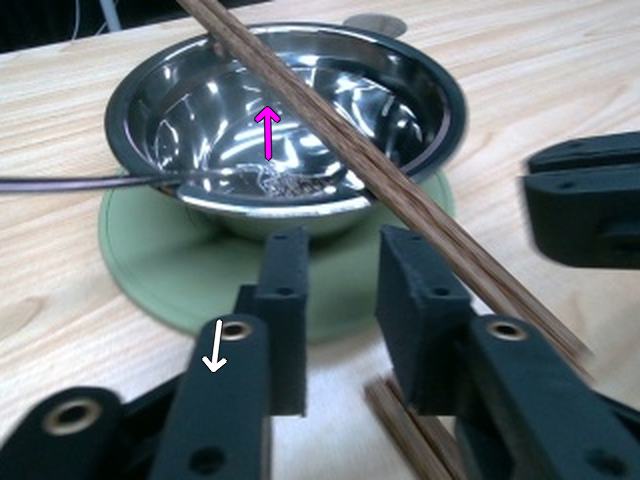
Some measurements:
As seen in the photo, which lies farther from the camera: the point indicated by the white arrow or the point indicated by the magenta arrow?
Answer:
the point indicated by the magenta arrow
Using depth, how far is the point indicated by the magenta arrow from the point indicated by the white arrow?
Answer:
roughly 17.5 cm
